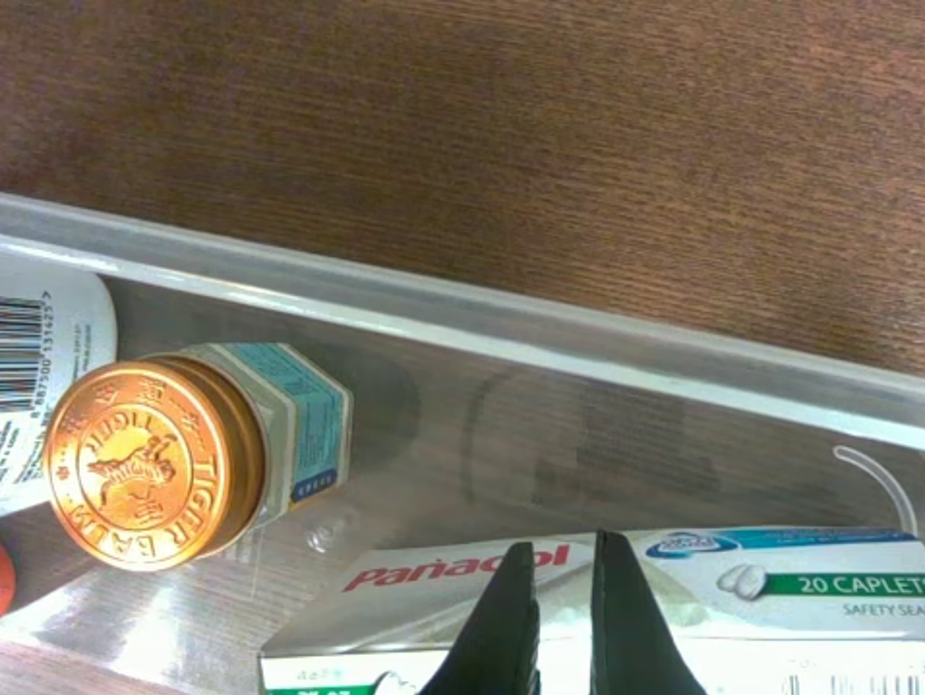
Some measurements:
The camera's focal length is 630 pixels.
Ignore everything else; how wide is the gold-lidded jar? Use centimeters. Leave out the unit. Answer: 3.9
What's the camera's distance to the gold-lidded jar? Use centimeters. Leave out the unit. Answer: 11.2
